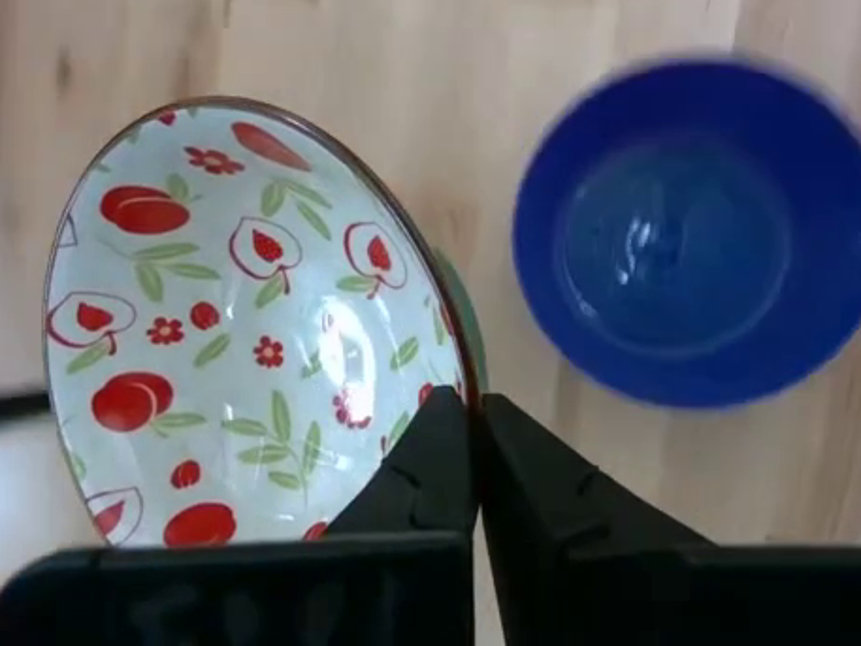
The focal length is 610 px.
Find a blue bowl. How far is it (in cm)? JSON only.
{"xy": [701, 232], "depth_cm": 25.5}
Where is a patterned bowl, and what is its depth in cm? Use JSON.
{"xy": [253, 326], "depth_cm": 16.4}
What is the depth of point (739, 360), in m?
0.237
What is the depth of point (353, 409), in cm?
15.4
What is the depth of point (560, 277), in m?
0.264
